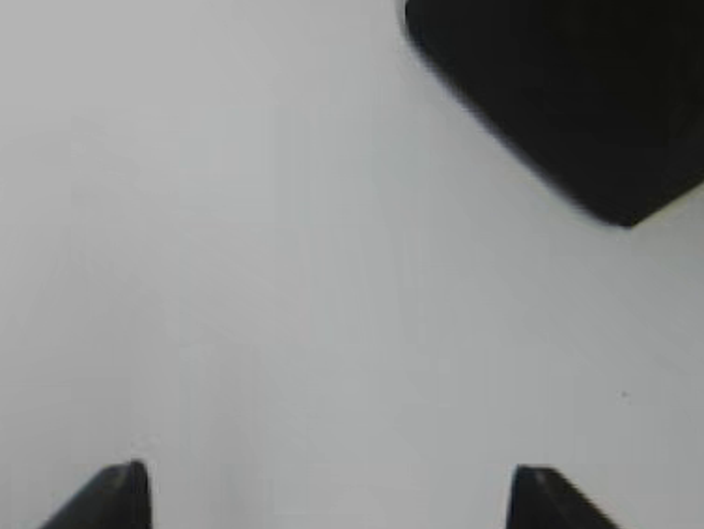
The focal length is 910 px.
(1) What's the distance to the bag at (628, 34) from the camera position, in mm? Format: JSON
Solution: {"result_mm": 361}
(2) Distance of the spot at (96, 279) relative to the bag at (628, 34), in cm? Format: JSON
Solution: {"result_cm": 23.4}
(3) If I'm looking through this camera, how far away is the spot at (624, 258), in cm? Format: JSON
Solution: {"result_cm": 40.9}
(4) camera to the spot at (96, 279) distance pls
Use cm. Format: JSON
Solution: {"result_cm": 38.2}
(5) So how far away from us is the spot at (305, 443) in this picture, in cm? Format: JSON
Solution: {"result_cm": 35.2}
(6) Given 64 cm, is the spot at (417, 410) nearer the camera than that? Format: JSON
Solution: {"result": true}
